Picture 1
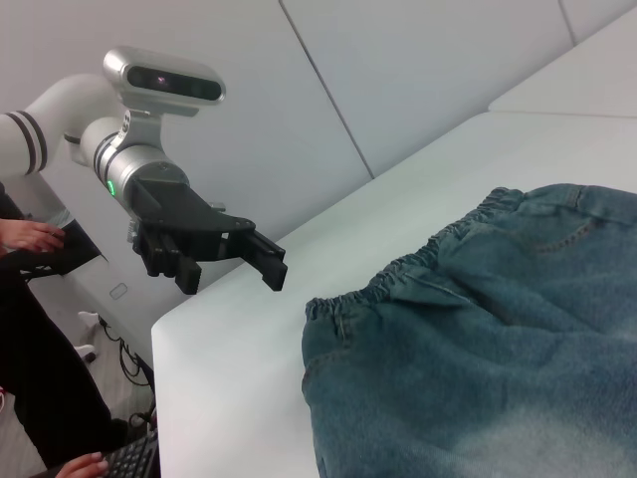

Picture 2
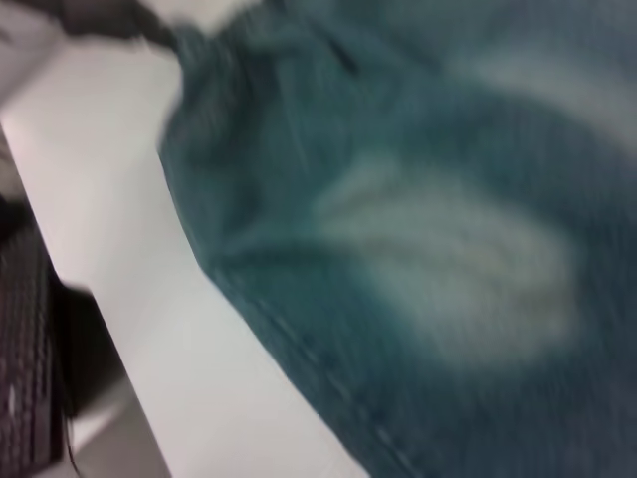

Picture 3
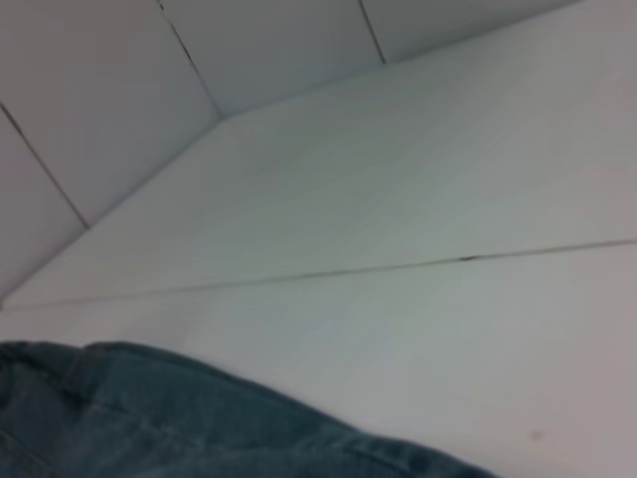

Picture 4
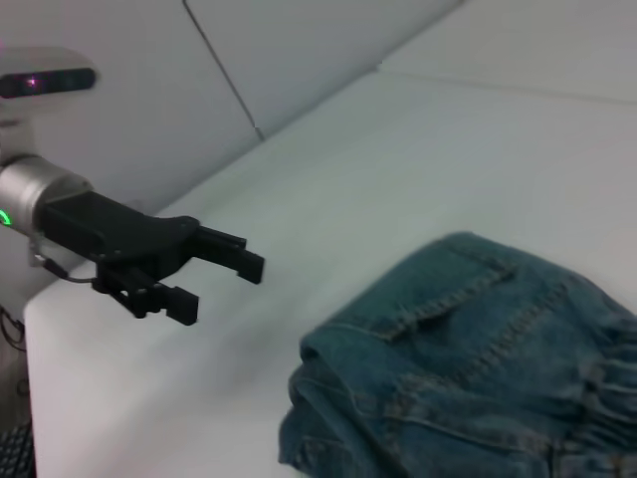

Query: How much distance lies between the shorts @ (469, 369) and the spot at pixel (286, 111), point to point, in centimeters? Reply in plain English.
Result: approx 61.9 centimetres
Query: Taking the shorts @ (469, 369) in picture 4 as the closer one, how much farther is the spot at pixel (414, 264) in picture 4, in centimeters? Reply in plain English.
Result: It's 10.5 centimetres deeper.
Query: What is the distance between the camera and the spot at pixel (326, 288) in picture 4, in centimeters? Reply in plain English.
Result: The camera is 51.6 centimetres from the spot at pixel (326, 288) in picture 4.
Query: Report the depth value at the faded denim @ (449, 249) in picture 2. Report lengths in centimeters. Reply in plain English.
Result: It's 33.0 centimetres away.
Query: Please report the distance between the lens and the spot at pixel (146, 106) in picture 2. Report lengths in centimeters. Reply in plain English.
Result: Roughly 59.6 centimetres.
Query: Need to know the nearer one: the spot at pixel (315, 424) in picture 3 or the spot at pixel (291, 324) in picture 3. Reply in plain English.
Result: The spot at pixel (315, 424) in picture 3 is closest.
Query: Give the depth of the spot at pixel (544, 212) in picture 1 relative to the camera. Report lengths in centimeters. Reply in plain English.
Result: The camera is 50.9 centimetres from the spot at pixel (544, 212) in picture 1.
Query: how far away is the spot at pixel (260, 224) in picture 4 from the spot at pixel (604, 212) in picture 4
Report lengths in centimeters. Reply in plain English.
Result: approx 36.3 centimetres
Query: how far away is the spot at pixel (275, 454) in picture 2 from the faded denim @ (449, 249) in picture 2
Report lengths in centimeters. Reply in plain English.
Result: I get 14.6 centimetres.
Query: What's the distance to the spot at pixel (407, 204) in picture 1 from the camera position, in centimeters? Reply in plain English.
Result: Estimated at 76.3 centimetres.
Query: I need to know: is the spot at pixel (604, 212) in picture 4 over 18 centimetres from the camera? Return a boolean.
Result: True
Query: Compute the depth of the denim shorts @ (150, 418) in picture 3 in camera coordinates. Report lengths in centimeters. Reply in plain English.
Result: It's 38.4 centimetres away.
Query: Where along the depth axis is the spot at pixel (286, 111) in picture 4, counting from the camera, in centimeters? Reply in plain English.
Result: Depth: 89.8 centimetres.
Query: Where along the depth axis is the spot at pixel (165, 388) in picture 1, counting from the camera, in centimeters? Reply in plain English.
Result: Maybe 66.3 centimetres.
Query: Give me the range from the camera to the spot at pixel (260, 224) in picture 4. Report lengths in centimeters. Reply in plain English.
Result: Somewhere near 67.4 centimetres.
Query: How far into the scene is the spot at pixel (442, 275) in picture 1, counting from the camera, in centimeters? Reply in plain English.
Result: I'd say 53.0 centimetres.
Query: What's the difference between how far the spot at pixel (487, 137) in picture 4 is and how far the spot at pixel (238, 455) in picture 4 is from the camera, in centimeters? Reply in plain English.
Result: 18.9 centimetres farther.
